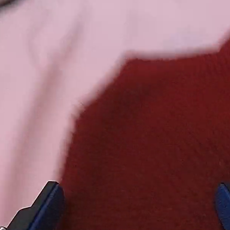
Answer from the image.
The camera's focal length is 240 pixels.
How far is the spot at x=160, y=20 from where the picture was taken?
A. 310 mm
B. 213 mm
A
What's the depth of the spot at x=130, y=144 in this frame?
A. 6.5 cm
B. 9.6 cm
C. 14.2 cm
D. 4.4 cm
C
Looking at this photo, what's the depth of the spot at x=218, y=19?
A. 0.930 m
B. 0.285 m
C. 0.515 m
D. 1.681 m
B
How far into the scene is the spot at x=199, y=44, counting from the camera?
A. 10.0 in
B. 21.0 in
A
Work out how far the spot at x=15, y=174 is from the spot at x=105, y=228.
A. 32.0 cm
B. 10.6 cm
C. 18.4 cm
B
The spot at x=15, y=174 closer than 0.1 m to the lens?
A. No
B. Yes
A
